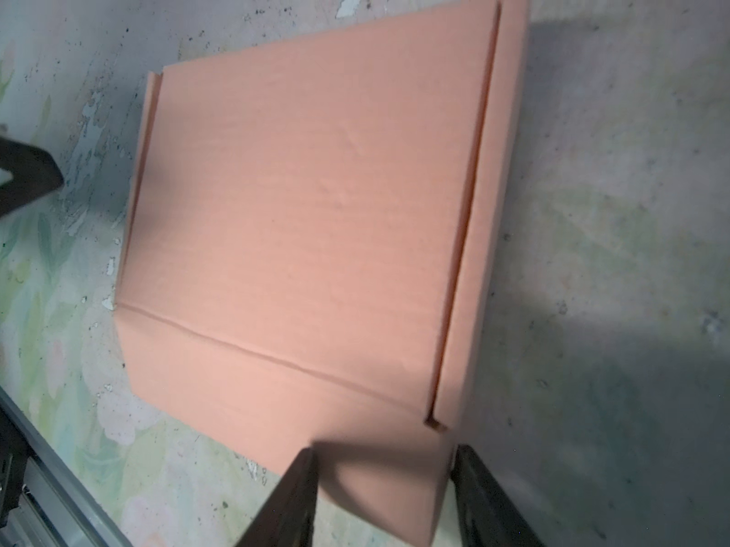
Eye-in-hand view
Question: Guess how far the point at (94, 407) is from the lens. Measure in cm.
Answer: 22.8 centimeters

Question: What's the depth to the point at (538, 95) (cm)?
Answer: 10.9 centimeters

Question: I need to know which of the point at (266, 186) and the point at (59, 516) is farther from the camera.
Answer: the point at (59, 516)

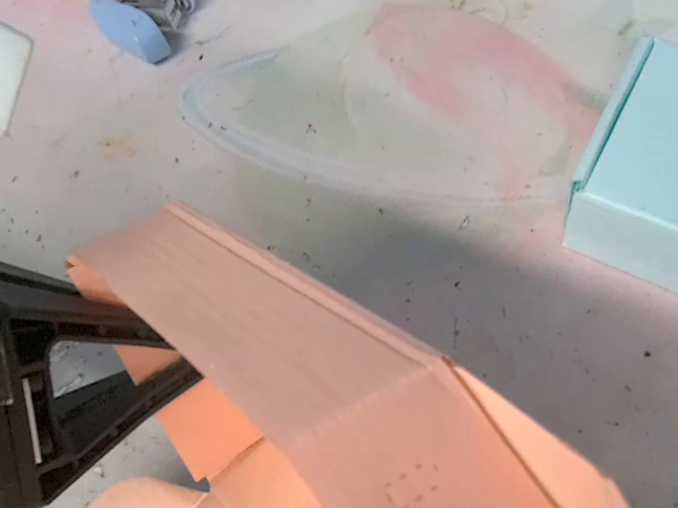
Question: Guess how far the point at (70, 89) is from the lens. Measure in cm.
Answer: 48.0 centimeters

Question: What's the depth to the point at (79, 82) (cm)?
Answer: 48.1 centimeters

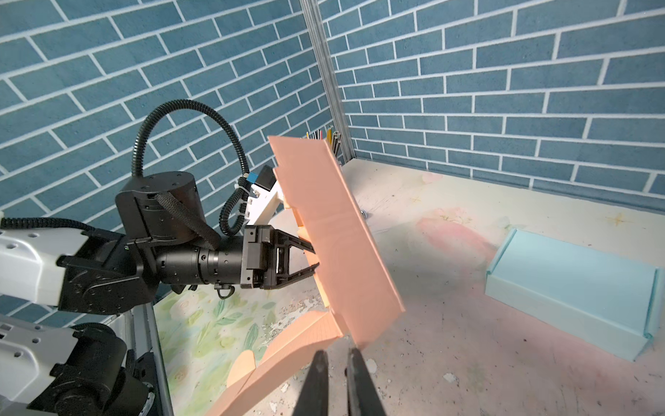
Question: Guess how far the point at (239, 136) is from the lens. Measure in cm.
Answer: 69.0 centimeters

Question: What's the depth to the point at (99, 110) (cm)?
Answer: 50.4 centimeters

